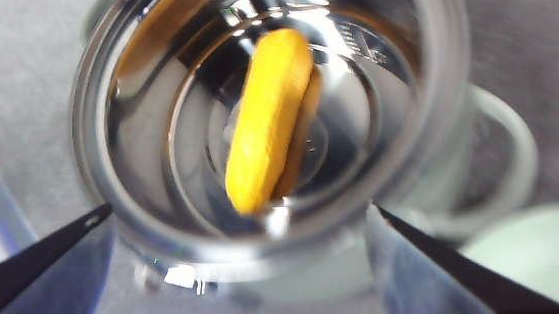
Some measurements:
1. Camera-to-corn at (268, 119) range in mm?
The corn at (268, 119) sits about 296 millimetres away.
2. Exercise: find the lateral displacement from the fingertips to the corn at (268, 119). Answer in mm.
Maybe 19 millimetres to the right.
